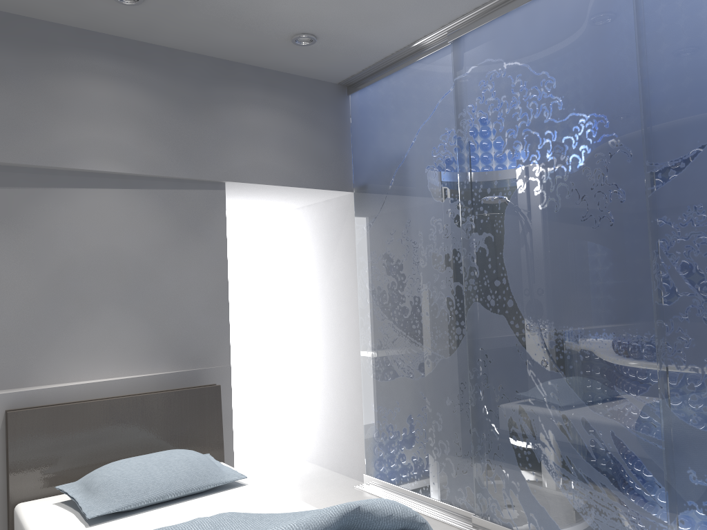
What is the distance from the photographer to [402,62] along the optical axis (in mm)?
3790

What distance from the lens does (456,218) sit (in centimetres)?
342

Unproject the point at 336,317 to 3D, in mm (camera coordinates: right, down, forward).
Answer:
(-123, 379, 4451)

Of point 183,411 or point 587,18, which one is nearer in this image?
point 587,18

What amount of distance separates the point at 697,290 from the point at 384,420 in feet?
7.14

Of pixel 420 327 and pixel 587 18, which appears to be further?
pixel 420 327

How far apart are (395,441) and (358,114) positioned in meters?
2.17

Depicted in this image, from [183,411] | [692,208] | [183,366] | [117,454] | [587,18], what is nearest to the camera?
[692,208]

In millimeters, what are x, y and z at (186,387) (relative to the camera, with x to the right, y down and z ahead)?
(-912, 667, 3334)

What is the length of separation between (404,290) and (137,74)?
1.98 meters

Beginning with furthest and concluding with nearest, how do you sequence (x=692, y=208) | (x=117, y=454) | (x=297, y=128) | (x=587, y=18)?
(x=297, y=128) → (x=117, y=454) → (x=587, y=18) → (x=692, y=208)

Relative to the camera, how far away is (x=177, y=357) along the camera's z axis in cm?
346

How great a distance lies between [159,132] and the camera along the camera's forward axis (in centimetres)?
344

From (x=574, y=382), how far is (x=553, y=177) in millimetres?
956

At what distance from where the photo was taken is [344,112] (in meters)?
4.25

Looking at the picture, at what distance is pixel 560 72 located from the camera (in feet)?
9.31

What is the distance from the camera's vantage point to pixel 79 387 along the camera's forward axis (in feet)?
10.1

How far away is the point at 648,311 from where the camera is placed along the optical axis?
2503mm

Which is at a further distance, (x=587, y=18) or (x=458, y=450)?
(x=458, y=450)

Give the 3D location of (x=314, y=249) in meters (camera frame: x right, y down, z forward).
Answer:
(-0.30, -0.12, 4.69)

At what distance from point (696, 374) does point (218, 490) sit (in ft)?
6.78

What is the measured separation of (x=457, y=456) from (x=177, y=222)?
2.07 meters

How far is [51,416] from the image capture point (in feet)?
9.44
